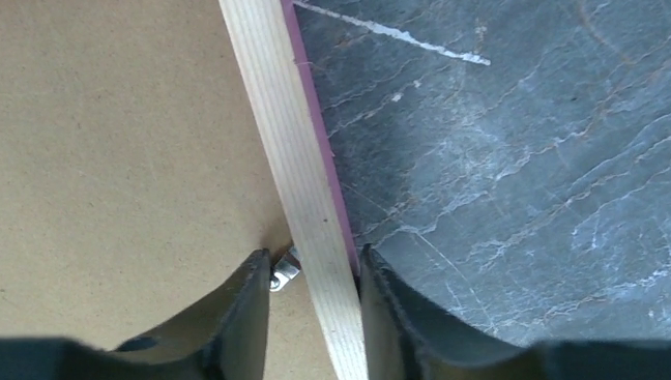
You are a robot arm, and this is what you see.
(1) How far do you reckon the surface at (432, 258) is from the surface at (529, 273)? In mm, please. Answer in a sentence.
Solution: Measured in 3D, the distance from the surface at (432, 258) to the surface at (529, 273) is 34 mm.
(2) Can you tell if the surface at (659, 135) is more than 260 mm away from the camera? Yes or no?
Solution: No
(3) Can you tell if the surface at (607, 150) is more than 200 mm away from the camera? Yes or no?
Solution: No
